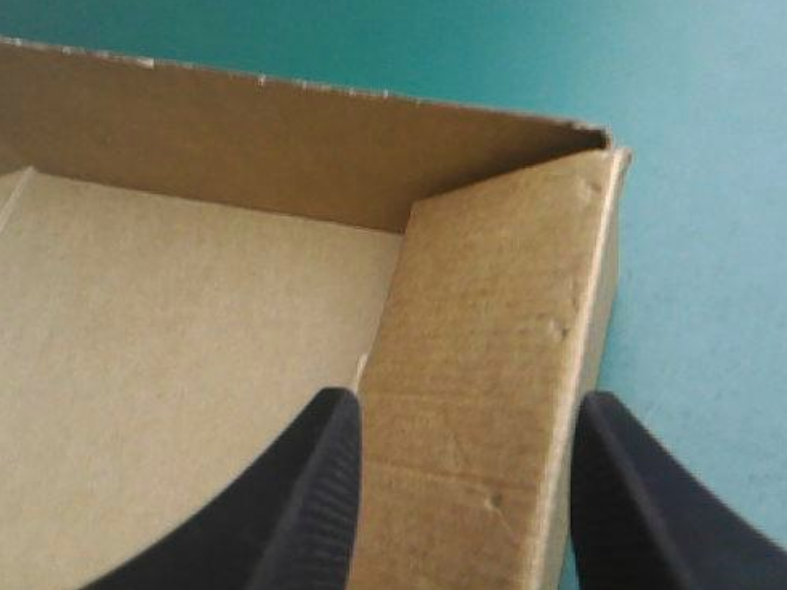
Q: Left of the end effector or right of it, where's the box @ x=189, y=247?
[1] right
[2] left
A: [2]
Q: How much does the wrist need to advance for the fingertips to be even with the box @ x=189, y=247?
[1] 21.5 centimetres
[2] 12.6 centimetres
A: [1]
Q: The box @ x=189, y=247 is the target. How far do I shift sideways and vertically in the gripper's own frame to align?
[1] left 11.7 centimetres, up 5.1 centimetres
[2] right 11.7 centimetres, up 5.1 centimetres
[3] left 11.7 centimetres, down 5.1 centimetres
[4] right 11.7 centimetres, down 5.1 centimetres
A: [3]
